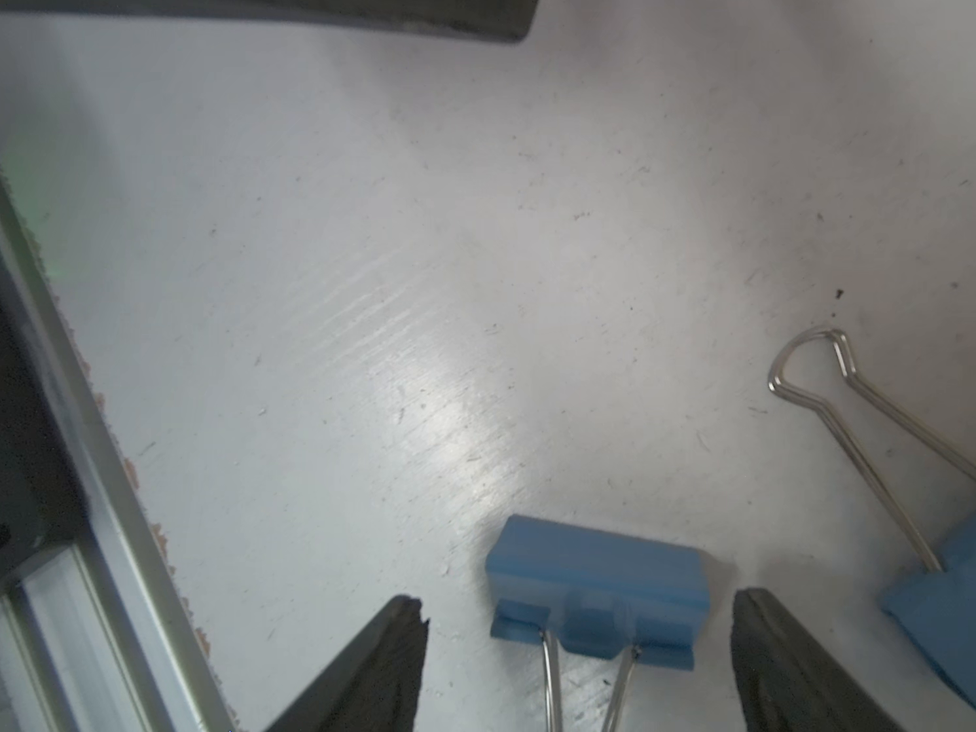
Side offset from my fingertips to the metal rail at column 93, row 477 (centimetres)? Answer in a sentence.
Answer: To line the gripper up with the metal rail at column 93, row 477, it needs to move 14.1 centimetres to the left.
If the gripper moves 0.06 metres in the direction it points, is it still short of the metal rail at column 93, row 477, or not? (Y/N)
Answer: N
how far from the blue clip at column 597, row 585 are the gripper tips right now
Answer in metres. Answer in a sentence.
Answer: The blue clip at column 597, row 585 sits 0.008 metres from the gripper's fingertips.
